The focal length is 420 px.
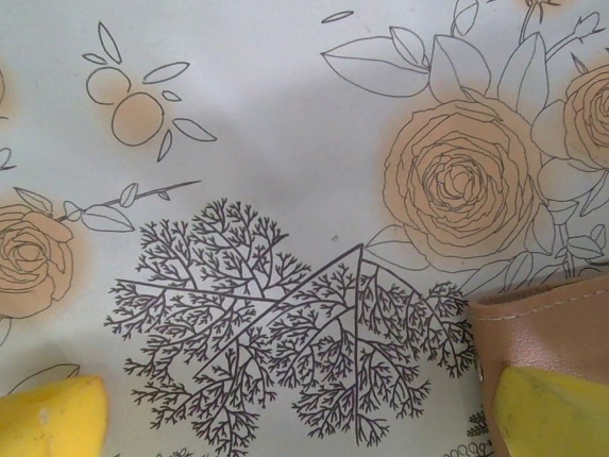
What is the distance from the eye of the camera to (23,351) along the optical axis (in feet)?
0.303

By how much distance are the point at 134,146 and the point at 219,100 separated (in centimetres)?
2.2

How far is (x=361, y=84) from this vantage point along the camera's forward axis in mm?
99

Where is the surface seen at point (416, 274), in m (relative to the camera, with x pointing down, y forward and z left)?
(0.011, 0.099, -0.027)

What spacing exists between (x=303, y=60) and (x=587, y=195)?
77 mm

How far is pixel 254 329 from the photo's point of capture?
9.6 centimetres

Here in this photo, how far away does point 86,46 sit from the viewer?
0.094m

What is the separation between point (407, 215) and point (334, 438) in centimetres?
5.6

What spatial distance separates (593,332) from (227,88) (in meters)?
0.101

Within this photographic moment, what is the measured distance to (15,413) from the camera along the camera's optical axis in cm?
7.1

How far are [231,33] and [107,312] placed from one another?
7.1cm

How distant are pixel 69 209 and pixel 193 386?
50 millimetres

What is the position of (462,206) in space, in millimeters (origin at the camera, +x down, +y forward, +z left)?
(-5, 100, -38)

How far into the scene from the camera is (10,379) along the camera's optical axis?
92 mm

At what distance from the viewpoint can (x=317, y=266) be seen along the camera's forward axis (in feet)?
0.320

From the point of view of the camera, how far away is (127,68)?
3.74 inches

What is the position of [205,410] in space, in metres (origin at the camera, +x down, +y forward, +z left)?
(0.043, 0.095, 0.023)

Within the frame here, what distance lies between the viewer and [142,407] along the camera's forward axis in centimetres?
9.4
